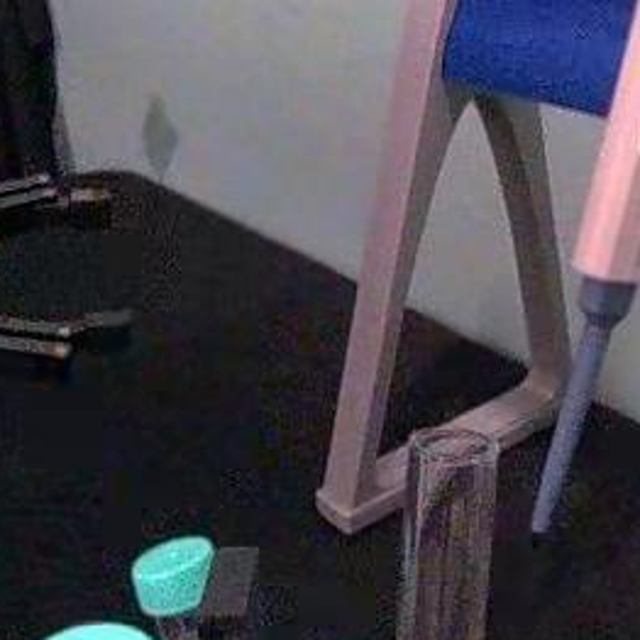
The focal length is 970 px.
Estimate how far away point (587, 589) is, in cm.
40.7
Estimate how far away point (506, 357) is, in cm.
58.6
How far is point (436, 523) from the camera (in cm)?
19.3
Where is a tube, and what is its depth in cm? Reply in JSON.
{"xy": [450, 528], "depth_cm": 19.3}
